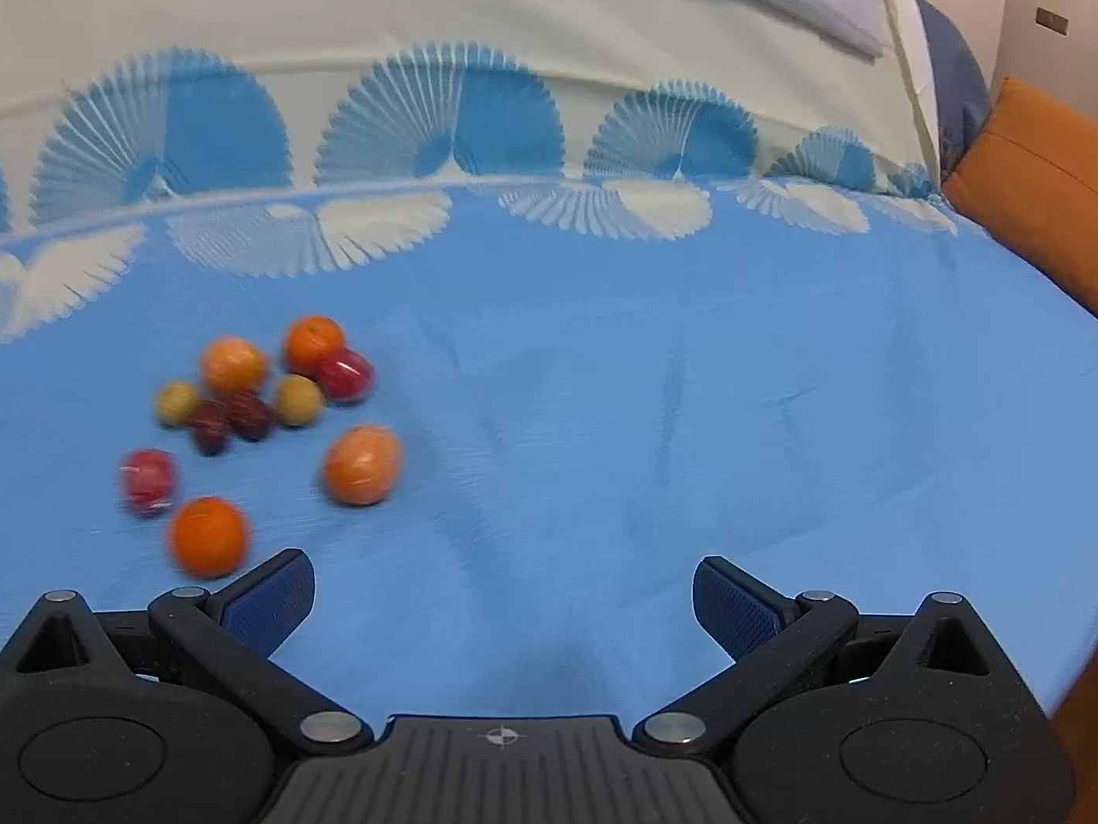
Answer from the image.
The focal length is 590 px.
To stop the pale orange fruit at pixel (363, 465) from being pushed sideways into the wrapped red apple, which side of the pale orange fruit at pixel (363, 465) should a stopper go on, right or left, as the camera sees it?
left

Looking at this photo, which side of the wrapped red apple holds the pale orange fruit at pixel (363, 465), right or left?
right

